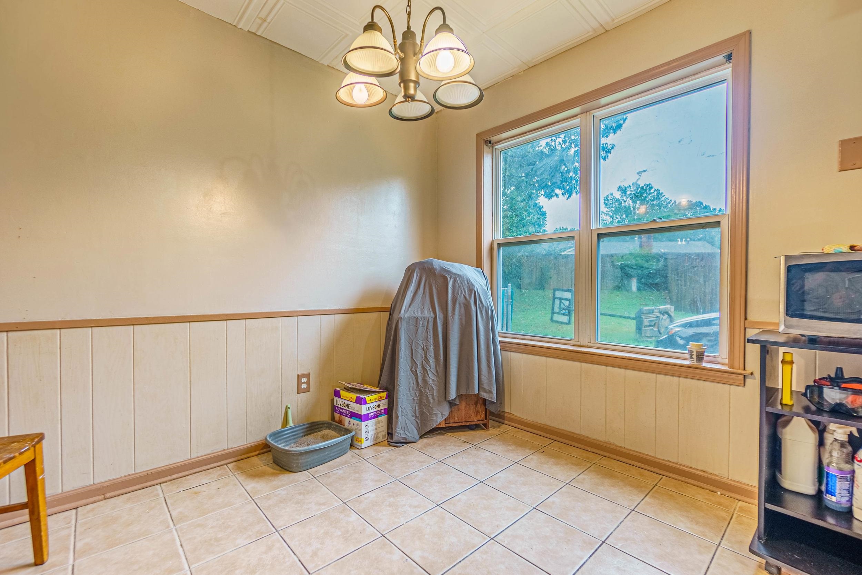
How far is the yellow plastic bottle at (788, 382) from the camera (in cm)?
151.1
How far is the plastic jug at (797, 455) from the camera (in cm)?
151.1
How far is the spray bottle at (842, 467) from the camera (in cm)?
140.9
